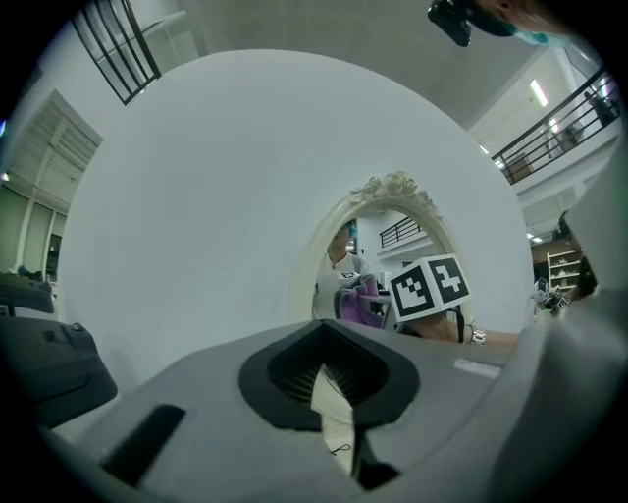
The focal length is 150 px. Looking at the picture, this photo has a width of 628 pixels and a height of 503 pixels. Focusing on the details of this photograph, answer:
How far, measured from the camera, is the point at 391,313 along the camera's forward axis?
7.51 inches

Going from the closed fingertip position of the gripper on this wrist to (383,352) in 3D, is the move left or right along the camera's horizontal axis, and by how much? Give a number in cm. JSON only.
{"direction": "right", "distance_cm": 2.4}

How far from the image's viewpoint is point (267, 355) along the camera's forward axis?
0.062m

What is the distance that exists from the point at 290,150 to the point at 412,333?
0.482 m

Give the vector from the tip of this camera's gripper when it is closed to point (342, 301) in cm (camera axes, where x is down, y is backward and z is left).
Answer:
(6.0, -20.7, -4.9)

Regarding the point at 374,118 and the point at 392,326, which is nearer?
the point at 392,326

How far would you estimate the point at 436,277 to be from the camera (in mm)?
138

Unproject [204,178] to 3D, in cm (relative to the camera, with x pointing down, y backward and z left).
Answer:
(-19.3, -32.0, 30.3)

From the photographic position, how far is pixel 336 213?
0.332 m

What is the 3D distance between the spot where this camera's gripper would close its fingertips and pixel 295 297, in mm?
198

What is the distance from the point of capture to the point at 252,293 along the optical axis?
287 millimetres

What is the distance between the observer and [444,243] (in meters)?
0.376

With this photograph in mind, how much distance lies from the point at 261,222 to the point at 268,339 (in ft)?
0.921

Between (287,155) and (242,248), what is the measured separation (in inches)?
10.52

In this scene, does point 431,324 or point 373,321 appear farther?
point 373,321

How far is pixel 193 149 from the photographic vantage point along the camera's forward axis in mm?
334

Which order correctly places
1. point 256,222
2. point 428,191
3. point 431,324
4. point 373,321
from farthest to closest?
point 428,191 → point 256,222 → point 373,321 → point 431,324

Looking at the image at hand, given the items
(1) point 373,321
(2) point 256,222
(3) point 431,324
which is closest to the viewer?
(3) point 431,324

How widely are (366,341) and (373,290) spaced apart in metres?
0.246

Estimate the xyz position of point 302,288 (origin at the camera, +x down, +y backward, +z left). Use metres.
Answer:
(0.079, -0.300, 0.031)

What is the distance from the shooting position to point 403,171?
15.40 inches

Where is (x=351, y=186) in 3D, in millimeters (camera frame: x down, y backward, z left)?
(-163, -356, -87)

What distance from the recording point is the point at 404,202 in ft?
1.229

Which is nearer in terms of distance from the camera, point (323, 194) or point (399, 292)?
point (399, 292)

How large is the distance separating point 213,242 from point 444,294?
0.412m

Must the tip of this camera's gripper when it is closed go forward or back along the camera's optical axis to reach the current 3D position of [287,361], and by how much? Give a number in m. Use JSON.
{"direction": "back", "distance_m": 0.043}

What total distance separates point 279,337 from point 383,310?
19.6 cm
